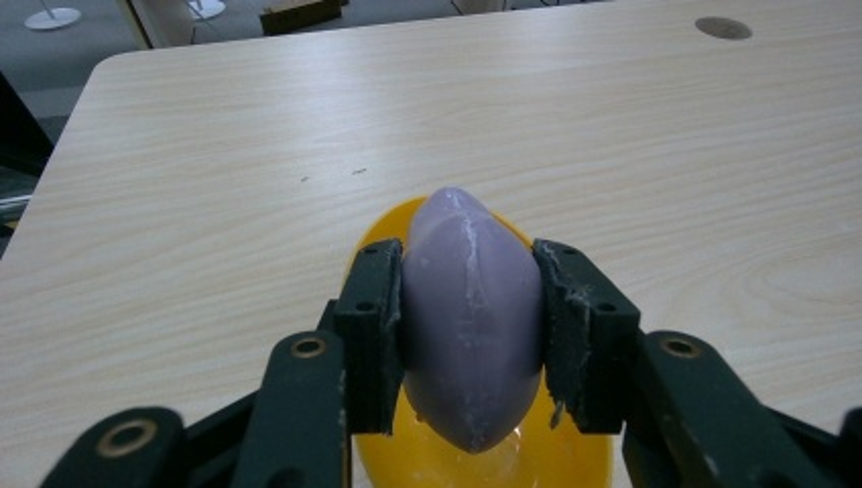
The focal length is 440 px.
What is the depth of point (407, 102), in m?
0.324
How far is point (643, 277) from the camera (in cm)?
22.2
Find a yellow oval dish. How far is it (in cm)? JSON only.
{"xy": [543, 458], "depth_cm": 16.1}
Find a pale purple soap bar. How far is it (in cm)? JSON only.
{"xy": [470, 283], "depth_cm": 8.0}
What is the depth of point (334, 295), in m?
0.210
